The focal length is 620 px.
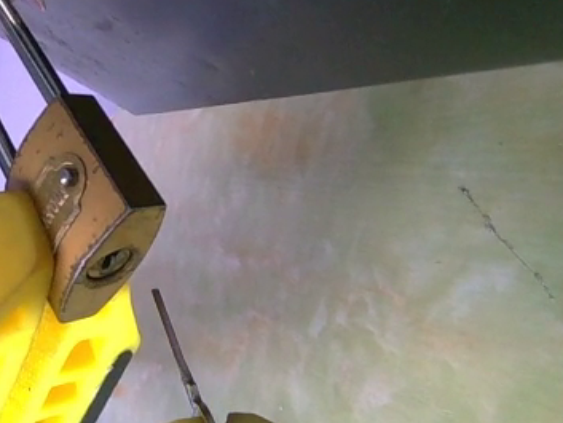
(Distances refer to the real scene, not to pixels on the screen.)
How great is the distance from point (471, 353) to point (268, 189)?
131 mm

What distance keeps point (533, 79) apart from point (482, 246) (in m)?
0.039

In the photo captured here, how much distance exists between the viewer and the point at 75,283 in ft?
0.322

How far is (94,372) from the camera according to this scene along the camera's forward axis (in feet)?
0.418

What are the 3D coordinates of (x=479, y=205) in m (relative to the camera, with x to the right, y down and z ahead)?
(0.046, -0.002, 0.153)

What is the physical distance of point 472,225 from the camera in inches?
6.05

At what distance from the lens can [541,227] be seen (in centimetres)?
13.6

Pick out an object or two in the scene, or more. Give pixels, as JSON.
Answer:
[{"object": "key", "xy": [182, 358]}]

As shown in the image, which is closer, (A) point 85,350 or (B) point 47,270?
(B) point 47,270

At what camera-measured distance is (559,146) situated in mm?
135

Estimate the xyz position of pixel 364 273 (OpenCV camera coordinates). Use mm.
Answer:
(24, 19, 191)

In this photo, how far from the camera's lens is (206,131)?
1.144 feet

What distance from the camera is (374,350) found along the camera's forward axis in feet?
0.598

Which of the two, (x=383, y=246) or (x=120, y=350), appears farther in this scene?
(x=383, y=246)

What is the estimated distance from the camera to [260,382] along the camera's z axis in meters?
0.245

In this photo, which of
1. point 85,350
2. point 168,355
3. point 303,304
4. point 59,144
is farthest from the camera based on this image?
point 168,355

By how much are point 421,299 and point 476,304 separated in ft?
0.064

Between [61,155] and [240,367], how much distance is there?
0.183 m
